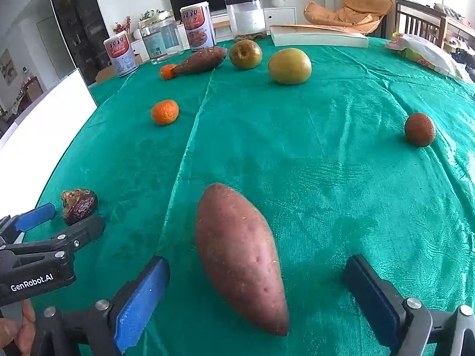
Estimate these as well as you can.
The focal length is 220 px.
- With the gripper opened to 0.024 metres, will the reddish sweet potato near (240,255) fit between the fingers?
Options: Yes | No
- No
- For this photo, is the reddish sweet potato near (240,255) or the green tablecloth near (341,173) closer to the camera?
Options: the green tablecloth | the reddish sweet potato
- the reddish sweet potato
